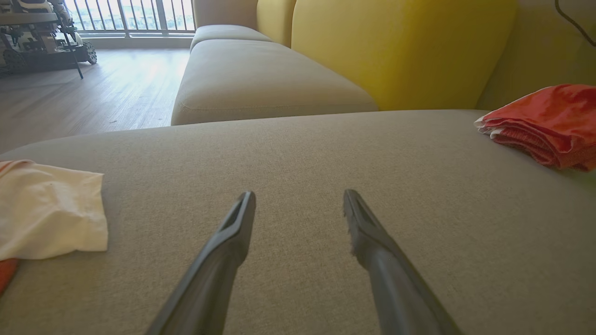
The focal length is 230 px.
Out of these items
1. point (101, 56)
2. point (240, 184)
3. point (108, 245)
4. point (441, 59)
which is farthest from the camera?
point (101, 56)

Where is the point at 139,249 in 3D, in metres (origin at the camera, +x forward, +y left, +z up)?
(0.164, 0.116, -0.053)

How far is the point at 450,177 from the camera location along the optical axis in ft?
0.853

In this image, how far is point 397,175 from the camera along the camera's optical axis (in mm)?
256

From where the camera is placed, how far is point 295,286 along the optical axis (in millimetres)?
152

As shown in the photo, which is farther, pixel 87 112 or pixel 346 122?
pixel 87 112

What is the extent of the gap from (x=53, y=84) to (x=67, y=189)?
232.2 centimetres

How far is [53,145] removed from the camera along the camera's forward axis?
11.43 inches

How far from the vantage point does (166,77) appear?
1897 millimetres

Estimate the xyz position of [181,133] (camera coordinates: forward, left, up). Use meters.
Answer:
(0.322, 0.166, 0.062)

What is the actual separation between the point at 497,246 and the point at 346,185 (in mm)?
140

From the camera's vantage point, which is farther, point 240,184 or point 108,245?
point 240,184

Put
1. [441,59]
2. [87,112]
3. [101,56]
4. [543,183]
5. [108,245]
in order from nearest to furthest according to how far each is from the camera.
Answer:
[108,245] < [543,183] < [441,59] < [87,112] < [101,56]

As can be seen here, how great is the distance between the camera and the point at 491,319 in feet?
0.481

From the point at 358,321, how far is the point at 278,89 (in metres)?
0.564

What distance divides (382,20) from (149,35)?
3.626 meters

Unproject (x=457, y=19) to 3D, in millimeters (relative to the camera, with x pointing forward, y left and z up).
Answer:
(551, -400, 398)

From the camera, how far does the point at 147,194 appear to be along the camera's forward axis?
21.0cm

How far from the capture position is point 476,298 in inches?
6.15

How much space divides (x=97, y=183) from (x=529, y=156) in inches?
21.47

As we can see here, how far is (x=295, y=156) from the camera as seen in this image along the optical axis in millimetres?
275

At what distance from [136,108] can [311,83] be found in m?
1.226
